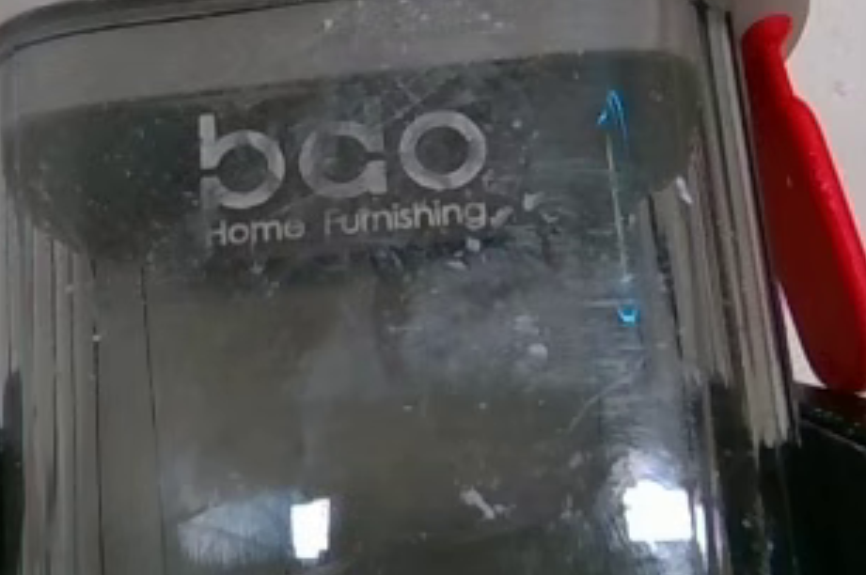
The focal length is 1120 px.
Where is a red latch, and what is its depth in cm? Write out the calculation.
Pixel: (816, 249)
Edge pixels: (746, 34), (863, 390)
Apparent size = sqrt((863 - 746)**2 + (390 - 34)**2) = 375 px
Real size ~ 3.1 cm
Distance = focal length * real size / apparent size = 1120 * 3.1 / 375 = 9.3 cm
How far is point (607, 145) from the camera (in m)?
0.08
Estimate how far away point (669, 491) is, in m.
0.08
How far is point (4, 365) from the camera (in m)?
0.09
